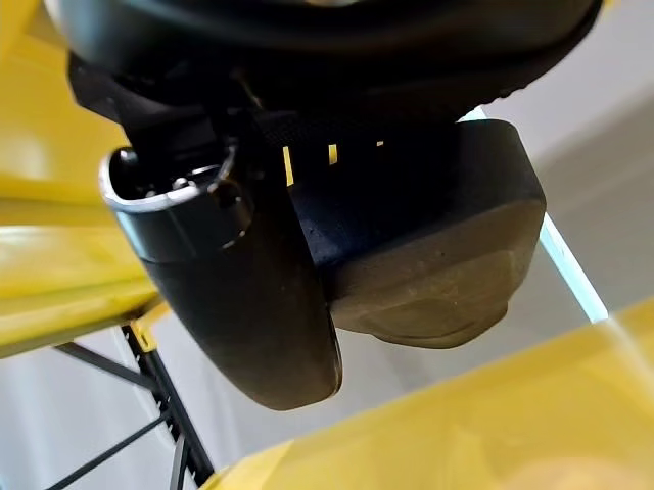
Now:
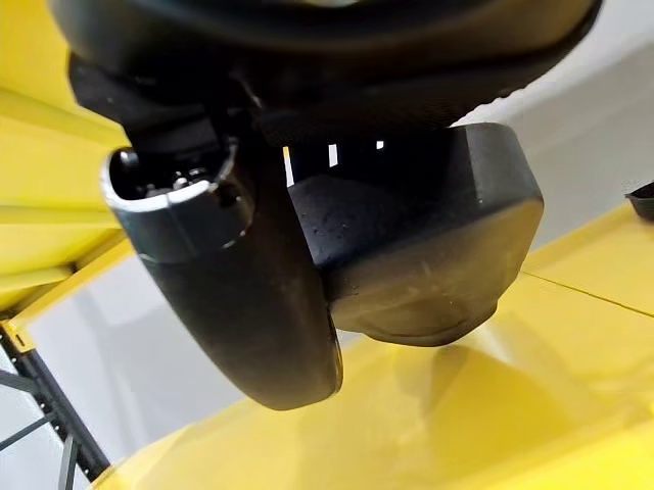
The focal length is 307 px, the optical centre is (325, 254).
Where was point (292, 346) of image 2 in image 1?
on the gripper
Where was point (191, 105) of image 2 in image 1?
on the gripper
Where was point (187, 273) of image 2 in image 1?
on the gripper
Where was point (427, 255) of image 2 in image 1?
moved
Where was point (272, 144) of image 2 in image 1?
on the gripper
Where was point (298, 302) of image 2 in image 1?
on the gripper
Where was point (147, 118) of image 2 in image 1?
on the gripper
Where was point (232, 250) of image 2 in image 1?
on the gripper
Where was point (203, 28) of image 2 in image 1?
on the gripper
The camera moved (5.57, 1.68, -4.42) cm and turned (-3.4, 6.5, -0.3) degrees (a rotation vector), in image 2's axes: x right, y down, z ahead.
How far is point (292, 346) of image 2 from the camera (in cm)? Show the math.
Same point in image 1: it moves with the camera, so can't triangulate
Estimated depth: about 8.2 cm
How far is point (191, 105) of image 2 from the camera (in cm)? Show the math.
Same point in image 1: it moves with the camera, so can't triangulate
Estimated depth: about 5.4 cm
